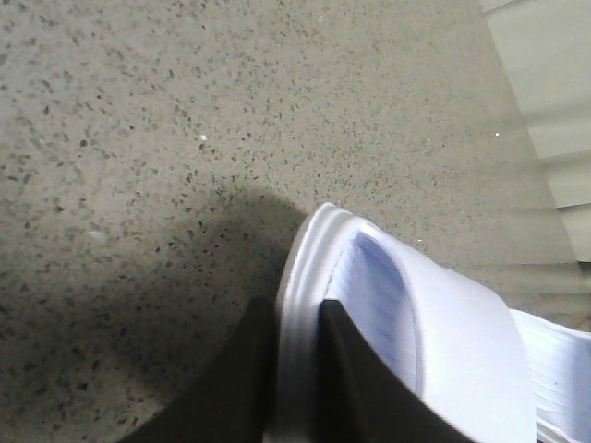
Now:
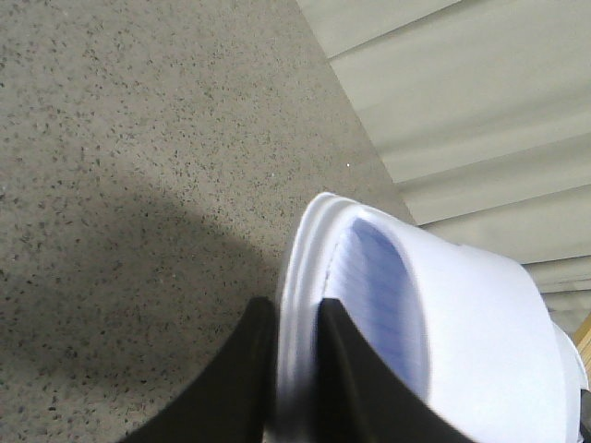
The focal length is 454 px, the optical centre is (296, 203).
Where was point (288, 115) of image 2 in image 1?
[445, 75]
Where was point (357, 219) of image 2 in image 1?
moved
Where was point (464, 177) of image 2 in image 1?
out of view
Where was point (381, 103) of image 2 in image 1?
[540, 65]
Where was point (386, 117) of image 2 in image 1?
[542, 82]
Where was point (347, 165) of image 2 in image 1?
[496, 135]
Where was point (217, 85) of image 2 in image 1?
[384, 37]
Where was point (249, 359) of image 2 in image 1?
on the gripper
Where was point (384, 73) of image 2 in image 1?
[551, 29]
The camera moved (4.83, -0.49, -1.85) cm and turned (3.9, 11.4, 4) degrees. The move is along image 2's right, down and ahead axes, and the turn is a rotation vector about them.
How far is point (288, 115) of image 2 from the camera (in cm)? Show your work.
Same point in image 1: (445, 75)
Lens distortion: small
With the camera's turn undone = (445, 75) rotated by (-3.9, -11.4, -4) degrees = (341, 106)
Parallax in x = 341 - 288 = 53 px
Pixels from centre = 341 - 296 = 45 px
Depth = (focal length * move right - pixels from centre * move ahead) / parallax = (454 * 4.83 - 45 * (-1.85)) / 53 = (2192.82 - (-83.25)) / 53 = 2276.07 / 53 = 42.9 cm
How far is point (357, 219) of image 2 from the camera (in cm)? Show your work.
Same point in image 1: it moved, so can't triangulate
Depth by eye: about 16.0 cm
